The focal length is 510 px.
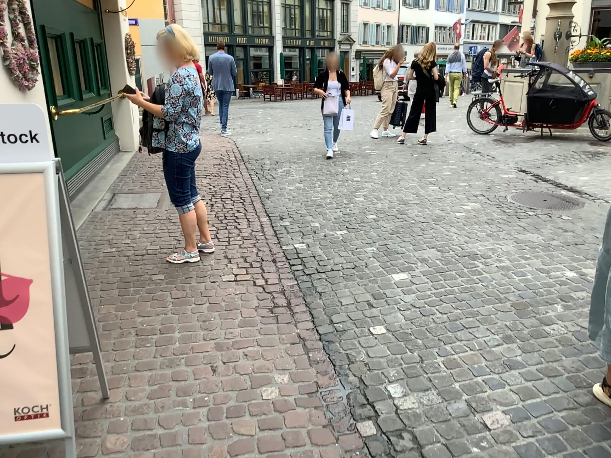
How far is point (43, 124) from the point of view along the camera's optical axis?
1637 mm

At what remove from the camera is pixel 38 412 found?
1652 mm

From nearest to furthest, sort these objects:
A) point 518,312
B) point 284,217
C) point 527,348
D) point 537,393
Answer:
point 537,393, point 527,348, point 518,312, point 284,217

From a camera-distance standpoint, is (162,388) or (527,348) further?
(527,348)

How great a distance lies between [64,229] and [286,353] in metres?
1.36

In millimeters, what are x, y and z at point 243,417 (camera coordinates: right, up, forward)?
(-244, -807, 2186)

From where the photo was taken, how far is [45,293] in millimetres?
1651

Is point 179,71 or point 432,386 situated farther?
point 179,71

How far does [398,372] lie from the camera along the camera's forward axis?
2.48 m

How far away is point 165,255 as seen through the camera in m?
4.02

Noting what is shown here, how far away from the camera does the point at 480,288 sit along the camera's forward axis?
325 cm

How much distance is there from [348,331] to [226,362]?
2.35ft

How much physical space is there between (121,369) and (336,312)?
126cm

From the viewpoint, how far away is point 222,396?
2.32 metres

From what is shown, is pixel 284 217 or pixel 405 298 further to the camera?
pixel 284 217

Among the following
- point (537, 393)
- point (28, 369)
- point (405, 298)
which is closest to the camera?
point (28, 369)

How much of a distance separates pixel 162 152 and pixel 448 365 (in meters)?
2.45

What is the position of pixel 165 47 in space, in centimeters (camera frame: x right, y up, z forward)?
(-92, 123, 345)

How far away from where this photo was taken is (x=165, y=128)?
11.7 feet

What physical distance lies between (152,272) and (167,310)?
0.67 metres

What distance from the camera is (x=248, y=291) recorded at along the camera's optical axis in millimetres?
3408

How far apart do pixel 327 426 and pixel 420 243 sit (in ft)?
7.31

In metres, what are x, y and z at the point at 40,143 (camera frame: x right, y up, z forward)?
(-0.83, 0.28, 1.63)
